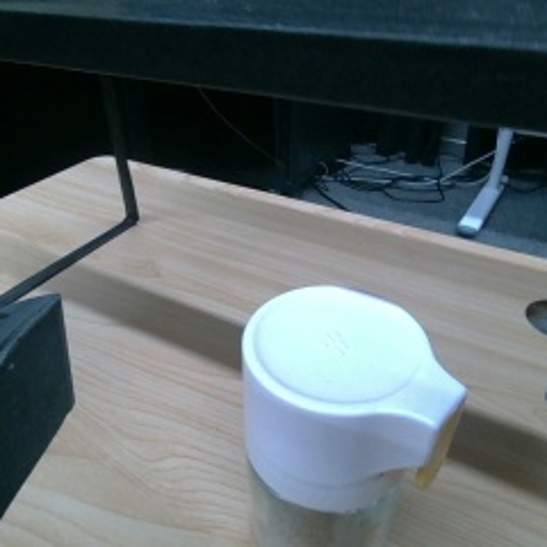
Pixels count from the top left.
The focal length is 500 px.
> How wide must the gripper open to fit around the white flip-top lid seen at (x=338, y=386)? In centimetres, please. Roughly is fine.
about 7 cm
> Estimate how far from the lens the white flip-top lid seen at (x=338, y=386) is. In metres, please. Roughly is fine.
about 0.14 m
